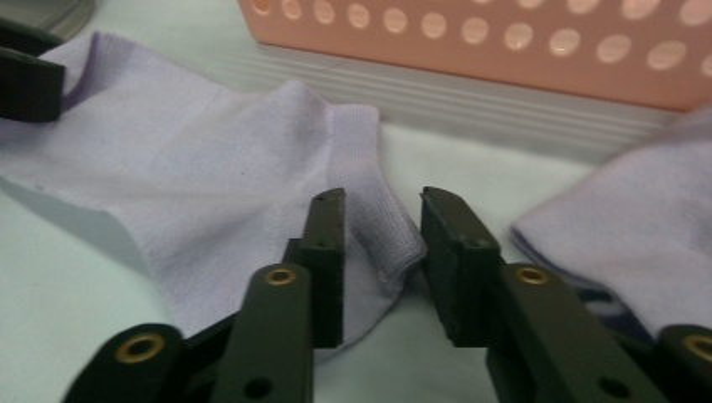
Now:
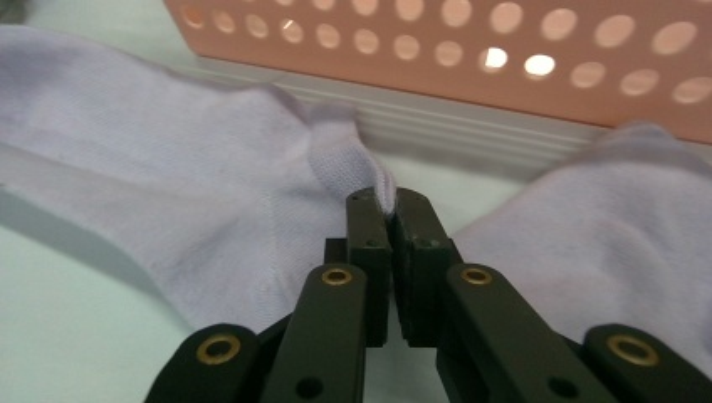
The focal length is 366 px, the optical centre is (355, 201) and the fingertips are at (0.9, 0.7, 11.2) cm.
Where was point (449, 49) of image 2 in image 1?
[519, 32]
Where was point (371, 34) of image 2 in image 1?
[440, 17]
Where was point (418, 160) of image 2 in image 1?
[485, 143]
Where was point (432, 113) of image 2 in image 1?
[495, 98]
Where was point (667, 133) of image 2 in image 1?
out of view
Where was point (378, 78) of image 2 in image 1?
[440, 63]
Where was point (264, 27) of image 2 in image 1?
[331, 13]
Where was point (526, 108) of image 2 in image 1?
[592, 92]
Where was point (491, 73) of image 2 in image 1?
[559, 55]
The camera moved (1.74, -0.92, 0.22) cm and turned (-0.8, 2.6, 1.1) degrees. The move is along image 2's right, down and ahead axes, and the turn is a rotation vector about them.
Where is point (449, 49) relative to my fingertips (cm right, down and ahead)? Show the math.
In image 1: (519, 32)
Lens distortion: small
With the camera's turn undone = (519, 32) rotated by (0.8, -2.6, -1.1) degrees = (497, 26)
Parallax in x = 497 - 449 = 48 px
Pixels from centre = 497 - 355 = 142 px
Depth = (focal length * move right - pixels from centre * move ahead) / parallax = (366 * 1.74 - 142 * 0.22) / 48 = (636.84 - 31.24) / 48 = 605.6 / 48 = 12.6 cm
Right of the camera = (x - centre x) * depth / focal length = (449 - 355) * 12.6 / 366 = 3.2 cm
Down from the camera = (y - centre y) * depth / focal length = (49 - 201) * 12.6 / 366 = -5.2 cm
From the fingertips = (right, down, depth) - fingertips = (3.2, -5.2, 12.6) - (0.9, 0.7, 11.2) = (2.3, -5.9, 1.4) cm
Between the fingers? no
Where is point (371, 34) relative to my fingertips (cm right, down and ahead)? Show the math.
In image 1: (440, 17)
Lens distortion: small
With the camera's turn undone = (440, 17) rotated by (0.8, -2.6, -1.1) degrees = (420, 11)
Parallax in x = 420 - 371 = 49 px
Pixels from centre = 420 - 355 = 65 px
Depth = (focal length * move right - pixels from centre * move ahead) / parallax = (366 * 1.74 - 65 * 0.22) / 49 = (636.84 - 14.3) / 49 = 622.54 / 49 = 12.7 cm
Right of the camera = (x - centre x) * depth / focal length = (371 - 355) * 12.7 / 366 = 0.6 cm
Down from the camera = (y - centre y) * depth / focal length = (34 - 201) * 12.7 / 366 = -5.8 cm
From the fingertips = (right, down, depth) - fingertips = (0.6, -5.8, 12.7) - (0.9, 0.7, 11.2) = (-0.3, -6.5, 1.5) cm
Between the fingers? no
